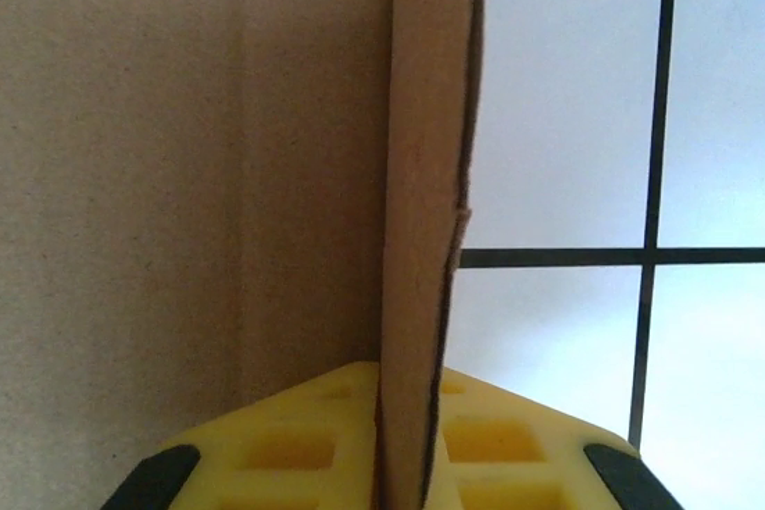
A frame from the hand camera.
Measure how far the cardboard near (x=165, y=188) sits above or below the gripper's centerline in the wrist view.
32 millimetres up relative to the gripper axis.
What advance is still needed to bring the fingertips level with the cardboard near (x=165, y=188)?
The cardboard near (x=165, y=188) is 12 millimetres ahead.
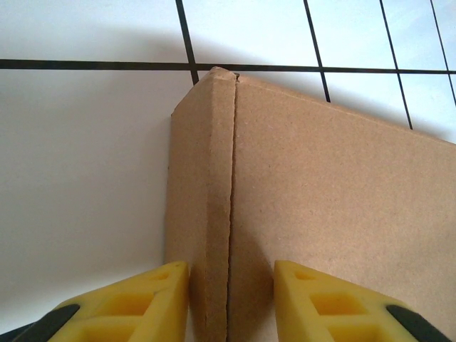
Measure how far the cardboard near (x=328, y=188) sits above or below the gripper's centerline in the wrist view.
18 millimetres up relative to the gripper axis.
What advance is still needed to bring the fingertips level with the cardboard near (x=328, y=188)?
The cardboard near (x=328, y=188) is 27 millimetres ahead.
